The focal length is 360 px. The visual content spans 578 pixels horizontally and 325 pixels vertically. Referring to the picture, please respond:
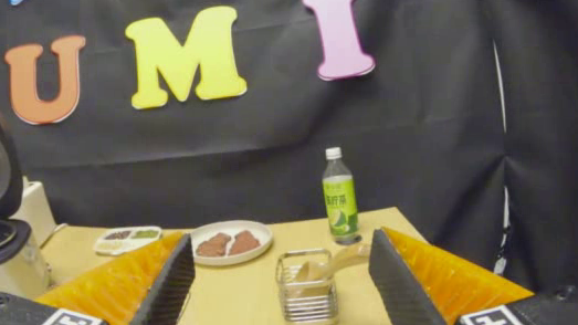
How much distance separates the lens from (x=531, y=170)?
81.1 cm

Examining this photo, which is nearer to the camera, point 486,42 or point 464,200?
point 486,42

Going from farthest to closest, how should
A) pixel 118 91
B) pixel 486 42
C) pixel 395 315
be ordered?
1. pixel 118 91
2. pixel 486 42
3. pixel 395 315

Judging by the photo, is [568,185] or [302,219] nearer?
[568,185]

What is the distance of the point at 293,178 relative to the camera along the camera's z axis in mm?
1013

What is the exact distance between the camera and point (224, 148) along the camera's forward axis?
39.16 inches

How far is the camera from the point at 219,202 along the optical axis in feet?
3.338

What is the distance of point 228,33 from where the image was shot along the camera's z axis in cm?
93.8

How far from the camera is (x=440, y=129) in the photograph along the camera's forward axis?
926mm

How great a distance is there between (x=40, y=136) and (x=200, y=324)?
874mm

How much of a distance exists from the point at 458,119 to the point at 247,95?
60.8cm

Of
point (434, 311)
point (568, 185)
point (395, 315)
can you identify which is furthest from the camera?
point (568, 185)

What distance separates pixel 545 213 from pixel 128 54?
1308mm

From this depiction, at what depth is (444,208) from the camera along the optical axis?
96.2cm

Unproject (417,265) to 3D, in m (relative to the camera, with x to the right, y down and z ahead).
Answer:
(0.048, 0.046, 0.124)

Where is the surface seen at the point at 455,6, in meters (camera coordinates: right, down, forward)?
(0.498, -0.489, 0.848)

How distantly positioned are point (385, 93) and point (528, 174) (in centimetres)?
49.8

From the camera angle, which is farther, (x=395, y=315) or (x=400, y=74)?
(x=400, y=74)

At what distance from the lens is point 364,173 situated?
986 millimetres

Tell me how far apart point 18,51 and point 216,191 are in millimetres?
852

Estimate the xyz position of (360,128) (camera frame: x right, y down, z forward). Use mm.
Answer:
(202, -103, 971)

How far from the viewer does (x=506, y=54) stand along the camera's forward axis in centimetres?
80.2

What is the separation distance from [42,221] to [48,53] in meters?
0.600
